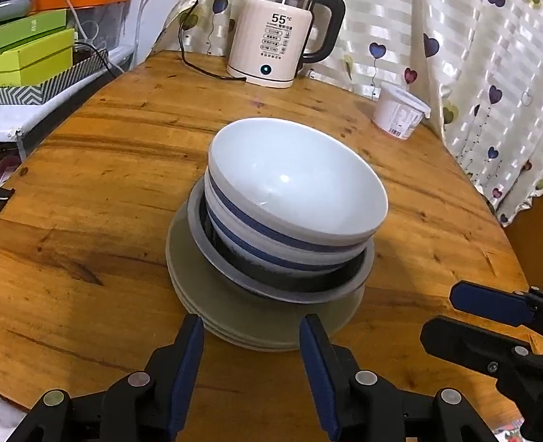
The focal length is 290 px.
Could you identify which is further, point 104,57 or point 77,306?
point 104,57

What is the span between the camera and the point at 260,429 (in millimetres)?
149

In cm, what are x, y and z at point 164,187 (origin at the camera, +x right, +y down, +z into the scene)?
(-10.3, -3.4, 27.2)

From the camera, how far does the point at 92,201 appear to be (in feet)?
0.775

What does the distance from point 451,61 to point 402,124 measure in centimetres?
29.6

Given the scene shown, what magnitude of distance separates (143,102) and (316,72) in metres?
0.471

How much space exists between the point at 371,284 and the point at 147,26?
2.600ft

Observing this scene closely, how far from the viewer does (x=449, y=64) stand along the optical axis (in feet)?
1.867

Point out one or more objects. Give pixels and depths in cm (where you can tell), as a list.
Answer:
- grey dish [203,233]: 16.3 cm
- heart-patterned curtain [489,23]
- round wooden table [108,195]: 24.6 cm
- white tub [399,111]: 51.1 cm
- cream electric kettle [275,47]: 49.3 cm

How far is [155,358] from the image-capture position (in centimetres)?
8.4

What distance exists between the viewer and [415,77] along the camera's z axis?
693 mm

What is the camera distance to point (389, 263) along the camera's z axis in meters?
0.286

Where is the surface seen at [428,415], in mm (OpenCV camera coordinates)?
(47, 54, 61)

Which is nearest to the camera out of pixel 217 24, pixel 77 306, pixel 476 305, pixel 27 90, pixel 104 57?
pixel 476 305

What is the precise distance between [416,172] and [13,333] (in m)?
0.576

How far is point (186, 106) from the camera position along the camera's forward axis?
403 millimetres

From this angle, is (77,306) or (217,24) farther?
(217,24)

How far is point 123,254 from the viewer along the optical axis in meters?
0.209
